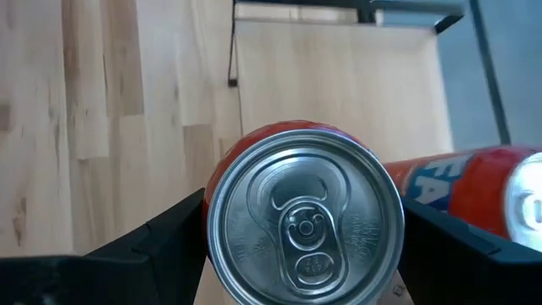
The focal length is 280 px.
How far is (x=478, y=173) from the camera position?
12.8 centimetres

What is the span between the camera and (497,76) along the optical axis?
155.8 centimetres

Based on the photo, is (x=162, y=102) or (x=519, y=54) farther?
(x=519, y=54)

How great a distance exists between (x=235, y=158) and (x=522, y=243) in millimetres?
125

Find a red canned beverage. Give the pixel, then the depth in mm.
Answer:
(306, 215), 80 mm

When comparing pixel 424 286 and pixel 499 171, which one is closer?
pixel 424 286

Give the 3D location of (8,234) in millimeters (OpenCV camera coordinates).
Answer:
(-297, 90, 301)

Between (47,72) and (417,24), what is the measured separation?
422 millimetres

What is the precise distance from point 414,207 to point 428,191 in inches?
2.85

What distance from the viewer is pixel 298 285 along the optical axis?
0.258 ft

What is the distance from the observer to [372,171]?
0.082m

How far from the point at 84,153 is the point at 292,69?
0.891 feet

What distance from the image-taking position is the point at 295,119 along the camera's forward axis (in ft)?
0.751

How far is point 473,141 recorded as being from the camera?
1.467 metres

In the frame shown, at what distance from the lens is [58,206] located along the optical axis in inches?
12.36

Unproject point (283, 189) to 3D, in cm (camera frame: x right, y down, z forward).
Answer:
(0.2, 1.1, 8.1)

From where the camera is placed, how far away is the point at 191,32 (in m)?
0.372

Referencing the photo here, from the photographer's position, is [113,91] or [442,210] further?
[113,91]
